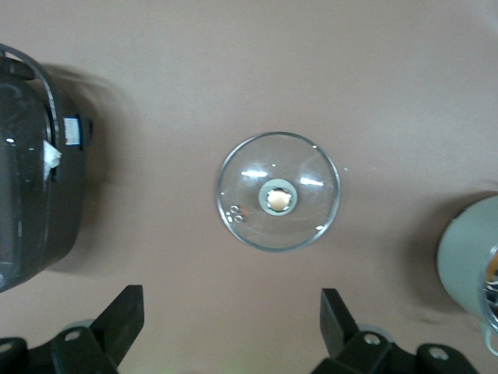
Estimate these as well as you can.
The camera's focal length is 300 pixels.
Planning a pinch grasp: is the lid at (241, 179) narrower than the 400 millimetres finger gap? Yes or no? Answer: Yes.
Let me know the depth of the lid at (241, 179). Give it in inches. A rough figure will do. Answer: About 24 inches from the camera.
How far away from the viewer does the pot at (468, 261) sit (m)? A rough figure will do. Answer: Roughly 0.51 metres.
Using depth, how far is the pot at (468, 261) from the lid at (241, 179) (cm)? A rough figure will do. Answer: 42 centimetres
